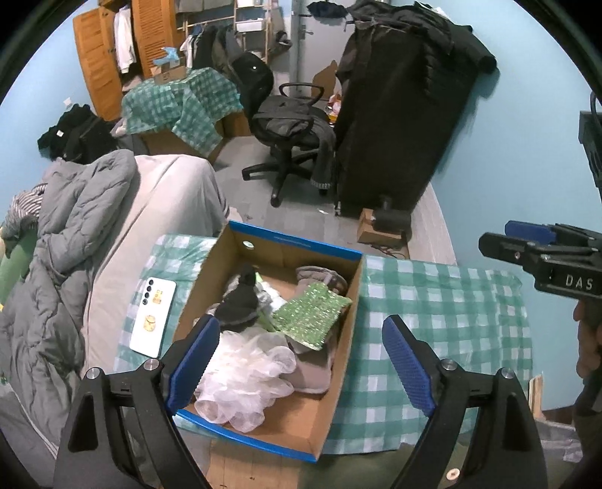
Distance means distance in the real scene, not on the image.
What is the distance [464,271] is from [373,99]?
702 mm

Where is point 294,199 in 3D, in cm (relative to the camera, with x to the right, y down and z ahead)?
(-3.5, -34.1, 143.0)

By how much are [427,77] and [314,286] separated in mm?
829

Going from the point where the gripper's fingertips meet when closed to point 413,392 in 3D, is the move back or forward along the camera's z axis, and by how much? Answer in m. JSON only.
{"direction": "back", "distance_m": 0.058}

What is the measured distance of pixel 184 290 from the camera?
0.399 meters

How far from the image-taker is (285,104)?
109.5 centimetres

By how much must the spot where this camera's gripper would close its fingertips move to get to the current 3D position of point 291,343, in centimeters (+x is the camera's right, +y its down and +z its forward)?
(-1.3, 9.5, 18.7)

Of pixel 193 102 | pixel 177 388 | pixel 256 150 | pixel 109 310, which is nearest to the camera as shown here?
pixel 177 388

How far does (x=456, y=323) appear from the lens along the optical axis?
0.381 meters

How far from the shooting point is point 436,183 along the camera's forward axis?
37.29 inches

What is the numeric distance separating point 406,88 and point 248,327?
92.6 centimetres

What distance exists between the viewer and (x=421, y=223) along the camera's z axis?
1101 millimetres

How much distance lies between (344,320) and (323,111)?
1.320 meters

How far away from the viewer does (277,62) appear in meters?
1.600

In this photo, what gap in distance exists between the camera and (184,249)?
17.49 inches

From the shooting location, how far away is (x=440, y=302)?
406 millimetres

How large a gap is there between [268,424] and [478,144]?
1.033 m

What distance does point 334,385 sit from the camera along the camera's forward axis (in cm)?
25.9

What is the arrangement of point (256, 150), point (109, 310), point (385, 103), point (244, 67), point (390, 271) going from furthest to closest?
1. point (256, 150)
2. point (244, 67)
3. point (385, 103)
4. point (109, 310)
5. point (390, 271)

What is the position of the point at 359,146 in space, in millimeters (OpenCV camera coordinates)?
(261, -473, 916)

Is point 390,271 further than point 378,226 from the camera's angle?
No

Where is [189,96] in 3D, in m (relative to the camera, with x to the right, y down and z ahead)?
(-0.650, -0.923, 1.010)

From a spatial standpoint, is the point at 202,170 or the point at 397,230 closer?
the point at 202,170

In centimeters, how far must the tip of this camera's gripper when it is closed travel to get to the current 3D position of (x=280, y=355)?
17.7

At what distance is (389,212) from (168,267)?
42.49 inches

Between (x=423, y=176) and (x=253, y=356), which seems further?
(x=423, y=176)

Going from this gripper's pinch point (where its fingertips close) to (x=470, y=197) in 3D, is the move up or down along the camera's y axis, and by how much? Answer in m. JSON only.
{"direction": "up", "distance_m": 0.251}
